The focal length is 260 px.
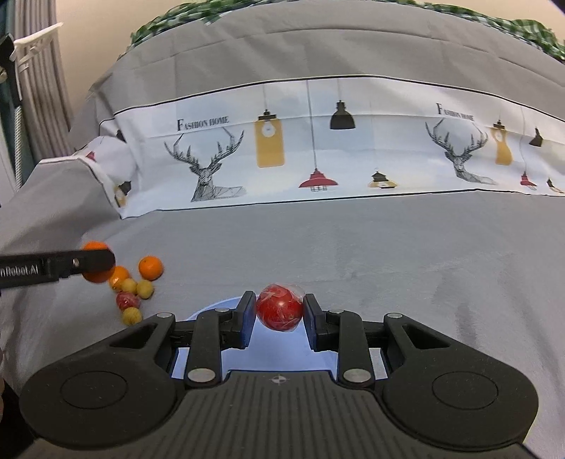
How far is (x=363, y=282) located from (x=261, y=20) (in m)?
0.599

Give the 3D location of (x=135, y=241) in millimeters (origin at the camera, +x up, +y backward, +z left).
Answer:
(-8, -446, 274)

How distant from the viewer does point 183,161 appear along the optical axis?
58.4 centimetres

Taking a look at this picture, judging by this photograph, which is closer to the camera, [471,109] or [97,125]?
[471,109]

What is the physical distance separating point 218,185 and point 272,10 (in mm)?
452

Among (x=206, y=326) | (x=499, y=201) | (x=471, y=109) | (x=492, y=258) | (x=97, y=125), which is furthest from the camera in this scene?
(x=97, y=125)

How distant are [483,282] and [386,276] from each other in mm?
148

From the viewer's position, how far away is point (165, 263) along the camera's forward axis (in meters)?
0.398

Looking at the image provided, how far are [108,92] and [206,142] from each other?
34.2 centimetres

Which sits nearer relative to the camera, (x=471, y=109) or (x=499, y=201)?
(x=499, y=201)

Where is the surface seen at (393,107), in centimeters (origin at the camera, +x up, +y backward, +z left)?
(29.0, -50.2, -25.4)

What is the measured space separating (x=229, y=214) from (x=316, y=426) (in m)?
0.475

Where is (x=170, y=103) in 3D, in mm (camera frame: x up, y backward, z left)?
(327, -546, 267)

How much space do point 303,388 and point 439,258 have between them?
361 mm

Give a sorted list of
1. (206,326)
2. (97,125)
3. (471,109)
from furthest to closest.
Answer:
1. (97,125)
2. (471,109)
3. (206,326)

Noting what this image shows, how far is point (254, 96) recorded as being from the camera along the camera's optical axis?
0.536 meters

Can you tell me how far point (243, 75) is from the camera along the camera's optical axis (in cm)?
51.8

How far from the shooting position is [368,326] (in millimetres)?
92

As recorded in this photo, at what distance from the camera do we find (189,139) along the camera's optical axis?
0.574m

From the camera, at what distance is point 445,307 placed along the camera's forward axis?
0.879 feet

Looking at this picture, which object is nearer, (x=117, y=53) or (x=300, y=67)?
(x=300, y=67)

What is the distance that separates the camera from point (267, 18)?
45.7cm

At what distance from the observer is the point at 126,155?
54.9cm
